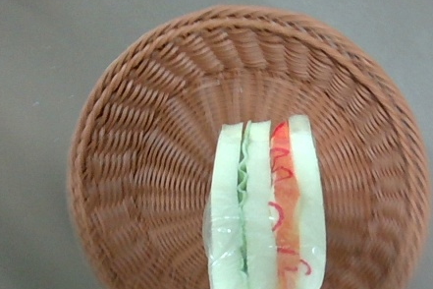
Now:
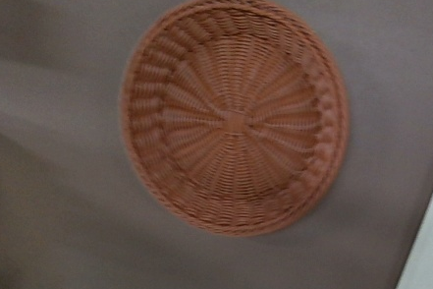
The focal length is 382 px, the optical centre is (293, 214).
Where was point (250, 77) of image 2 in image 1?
hidden
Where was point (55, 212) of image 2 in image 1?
out of view
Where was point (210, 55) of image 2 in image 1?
[255, 90]
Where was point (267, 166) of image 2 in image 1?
hidden
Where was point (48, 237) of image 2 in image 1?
out of view
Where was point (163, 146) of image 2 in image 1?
[128, 179]
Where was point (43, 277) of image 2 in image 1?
out of view
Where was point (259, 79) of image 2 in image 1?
hidden
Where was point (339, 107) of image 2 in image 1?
[406, 253]
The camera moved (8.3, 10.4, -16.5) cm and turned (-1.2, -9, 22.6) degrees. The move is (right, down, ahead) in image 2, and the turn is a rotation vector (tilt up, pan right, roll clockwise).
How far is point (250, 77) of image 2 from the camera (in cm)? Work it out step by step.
Match in image 1: hidden, so can't triangulate
Estimated depth ~ 48.8 cm
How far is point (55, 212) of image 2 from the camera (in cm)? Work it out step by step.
Match in image 1: out of view, so can't triangulate
Estimated depth ~ 59.9 cm
